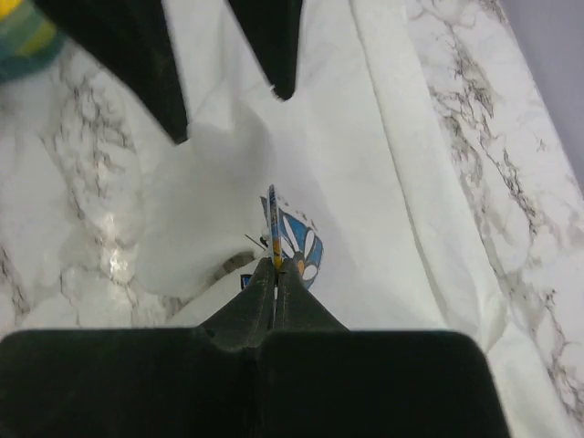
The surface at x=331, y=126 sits 38.8 cm from the camera.
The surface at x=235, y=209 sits 34.9 cm from the camera.
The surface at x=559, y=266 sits 38.4 cm from the camera.
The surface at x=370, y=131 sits 39.2 cm from the camera.
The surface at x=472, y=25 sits 44.6 cm from the camera.
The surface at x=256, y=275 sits 12.4 cm from the camera.
